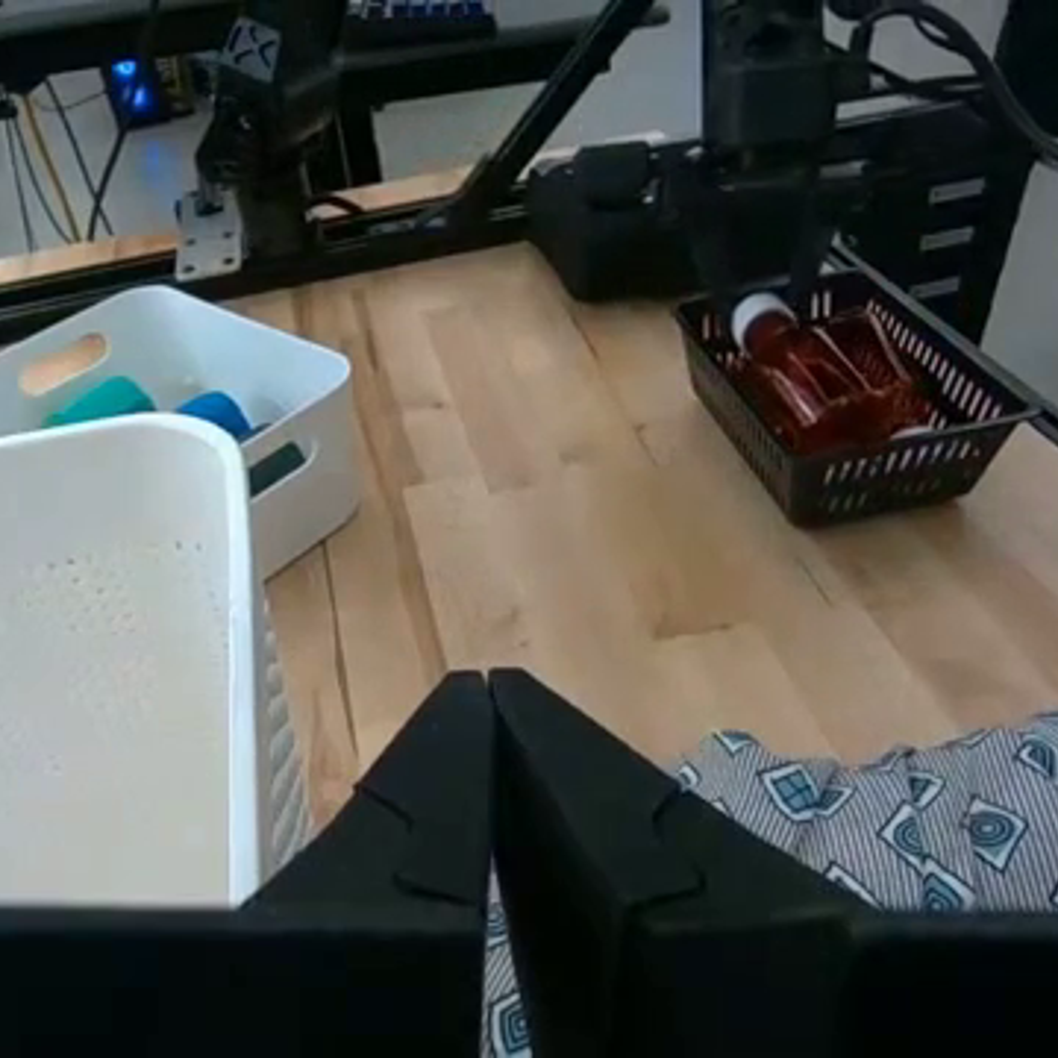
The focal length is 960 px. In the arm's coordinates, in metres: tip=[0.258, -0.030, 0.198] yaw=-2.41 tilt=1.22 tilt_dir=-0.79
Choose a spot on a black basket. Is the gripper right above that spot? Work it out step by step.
Black basket: at (841, 486)
Where the gripper would land: below the picture
Offset right in the picture ≈ 0.162 m
Offset up in the picture ≈ 0.271 m
Picture right, in the arm's axes = (cos(yaw), sin(yaw)) = (cos(-2.41), sin(-2.41)) = (-0.744, -0.668)
Picture up, in the arm's axes = (-sin(yaw), cos(yaw)) = (0.668, -0.744)
Move = offset right · picture right + offset up · picture up = 0.162 · (-0.744, -0.668) + 0.271 · (0.668, -0.744) = (0.061, -0.310) m
Target = tip + move = (0.258, -0.030) + (0.061, -0.310) = (0.319, -0.340) m
Distance to move = √(0.061² + (-0.310)²) = 0.316 m
Lined up (within 0.02 m)? 0.316 ≥ 0.02, so no
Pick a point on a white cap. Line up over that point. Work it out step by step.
White cap: at (756, 307)
Where the gripper would land: below the picture
Offset right in the picture ≈ 0.148 m
Offset up in the picture ≈ 0.375 m
Picture right, in the arm's axes = (cos(yaw), sin(yaw)) = (cos(-2.41), sin(-2.41)) = (-0.744, -0.668)
Picture up, in the arm's axes = (-sin(yaw), cos(yaw)) = (0.668, -0.744)
Move = offset right · picture right + offset up · picture up = 0.148 · (-0.744, -0.668) + 0.375 · (0.668, -0.744) = (0.140, -0.378) m
Target = tip + move = (0.258, -0.030) + (0.140, -0.378) = (0.398, -0.408) m
Distance to move = √(0.140² + (-0.378)²) = 0.403 m
Lined up to begin with (within 0.02 m)? 0.403 ≥ 0.02, so no
